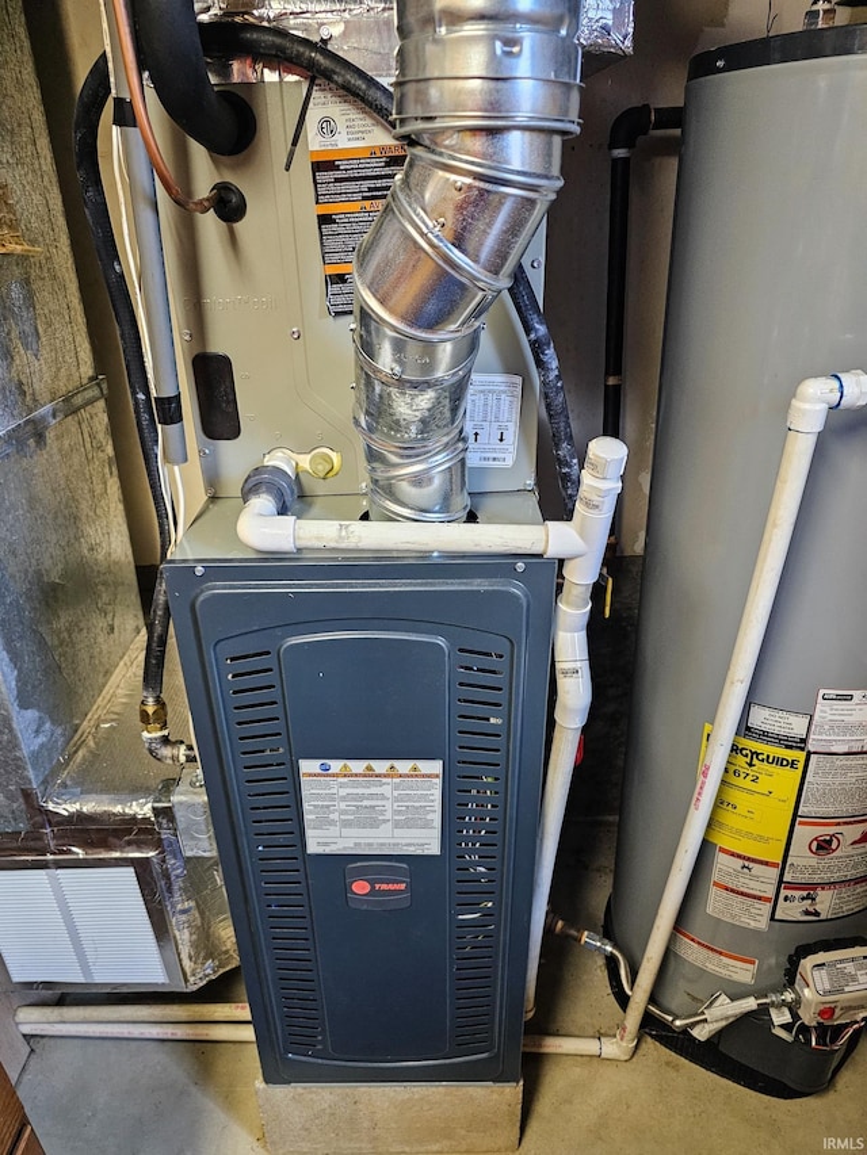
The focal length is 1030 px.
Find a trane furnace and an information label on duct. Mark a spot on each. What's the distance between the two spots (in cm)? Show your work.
Trane furnace: at (373, 800), depth ~ 141.3 cm
Information label on duct: at (346, 183), depth ~ 129.0 cm
Offset across the image ~ 80.1 cm
Depth offset = 141.3 - 129.0 = 12.3 cm
Distance = sqrt(offset across the image**2 + depth offset**2) = sqrt(80.1**2 + 12.3**2) = 81.0 cm
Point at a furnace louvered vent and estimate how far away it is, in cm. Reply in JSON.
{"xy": [274, 840], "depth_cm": 145.4}
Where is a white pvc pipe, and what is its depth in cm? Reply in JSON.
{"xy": [249, 1036], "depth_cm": 185.6}
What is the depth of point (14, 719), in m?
1.541
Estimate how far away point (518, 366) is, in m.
1.390
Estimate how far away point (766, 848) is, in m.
1.596
